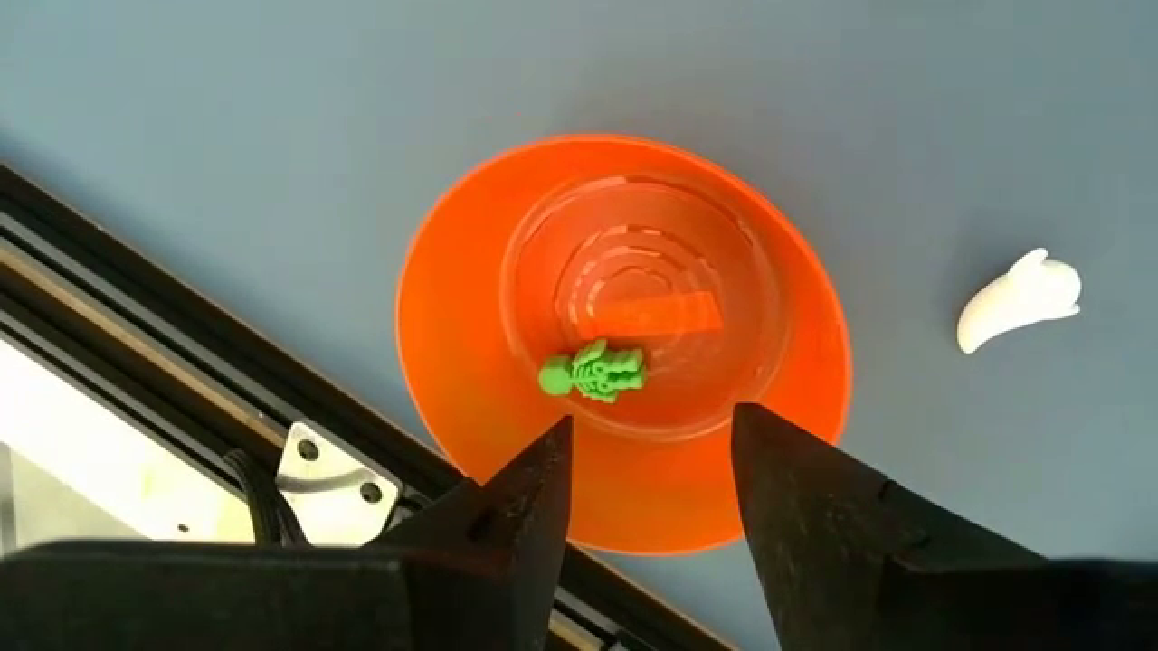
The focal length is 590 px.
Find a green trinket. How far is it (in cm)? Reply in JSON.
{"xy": [592, 373], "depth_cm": 18.6}
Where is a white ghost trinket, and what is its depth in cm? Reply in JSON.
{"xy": [1017, 302], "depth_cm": 14.9}
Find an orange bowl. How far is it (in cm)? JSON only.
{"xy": [623, 335], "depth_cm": 19.1}
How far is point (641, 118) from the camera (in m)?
0.165
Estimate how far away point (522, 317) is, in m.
0.194
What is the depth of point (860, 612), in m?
0.062
